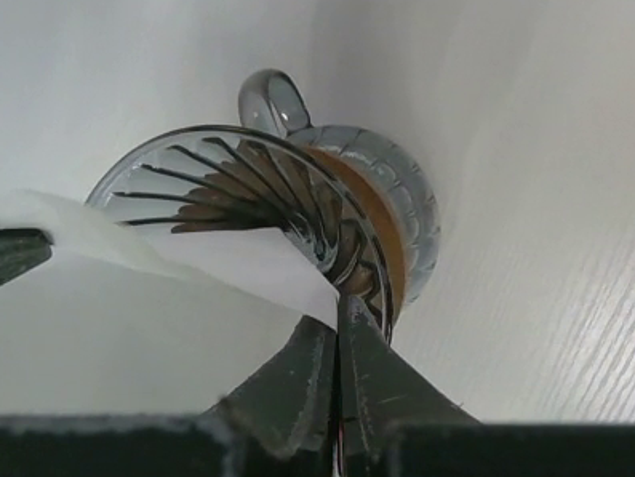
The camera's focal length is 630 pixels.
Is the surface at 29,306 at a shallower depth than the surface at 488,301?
Yes.

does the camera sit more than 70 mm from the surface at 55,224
Yes.

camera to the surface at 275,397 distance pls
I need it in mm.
85

